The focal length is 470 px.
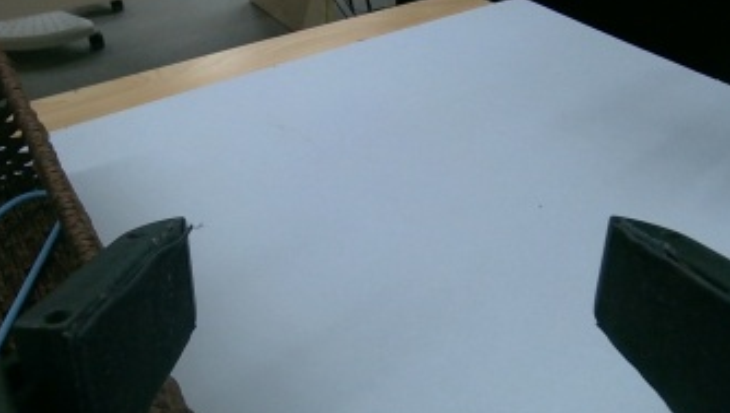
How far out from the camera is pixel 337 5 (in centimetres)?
160.2

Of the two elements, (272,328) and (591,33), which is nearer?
(272,328)

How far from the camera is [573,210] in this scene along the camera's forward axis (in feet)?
1.167

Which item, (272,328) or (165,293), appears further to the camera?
(272,328)

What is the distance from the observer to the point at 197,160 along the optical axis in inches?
14.15

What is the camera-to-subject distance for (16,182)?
0.308 metres

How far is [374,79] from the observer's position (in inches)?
18.60

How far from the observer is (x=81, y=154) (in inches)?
13.89

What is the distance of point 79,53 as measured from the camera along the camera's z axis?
151.4cm

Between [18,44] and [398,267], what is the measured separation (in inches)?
63.60

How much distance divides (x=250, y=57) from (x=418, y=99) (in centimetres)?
19.2

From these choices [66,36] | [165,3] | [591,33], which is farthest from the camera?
[165,3]

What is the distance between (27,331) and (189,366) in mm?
203

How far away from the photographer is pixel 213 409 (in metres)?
0.224

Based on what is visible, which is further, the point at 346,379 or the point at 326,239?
the point at 326,239

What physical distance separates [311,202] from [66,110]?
25.3 cm

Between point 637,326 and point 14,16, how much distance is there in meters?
1.432

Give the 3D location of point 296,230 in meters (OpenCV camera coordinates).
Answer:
(-0.046, 0.016, 0.316)

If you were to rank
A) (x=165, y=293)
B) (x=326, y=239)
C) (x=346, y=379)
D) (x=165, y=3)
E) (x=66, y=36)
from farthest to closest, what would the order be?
(x=165, y=3)
(x=66, y=36)
(x=326, y=239)
(x=346, y=379)
(x=165, y=293)

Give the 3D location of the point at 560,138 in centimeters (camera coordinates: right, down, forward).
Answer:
(17.2, -6.0, 42.4)

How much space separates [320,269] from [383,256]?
0.042 meters

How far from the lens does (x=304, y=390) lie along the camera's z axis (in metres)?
0.236

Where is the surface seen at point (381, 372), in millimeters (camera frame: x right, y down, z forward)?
(8, 87, 248)
